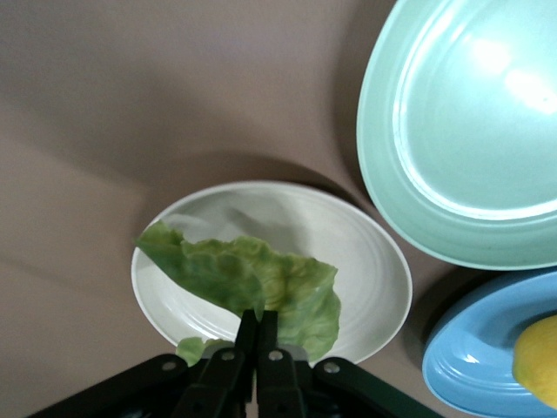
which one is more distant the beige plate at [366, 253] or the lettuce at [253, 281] beige plate
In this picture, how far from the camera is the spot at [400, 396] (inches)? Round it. 4
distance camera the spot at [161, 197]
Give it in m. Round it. 0.23
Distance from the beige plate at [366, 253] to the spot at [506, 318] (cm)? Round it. 14
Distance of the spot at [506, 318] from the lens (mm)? 267
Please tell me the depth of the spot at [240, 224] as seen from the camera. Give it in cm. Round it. 23
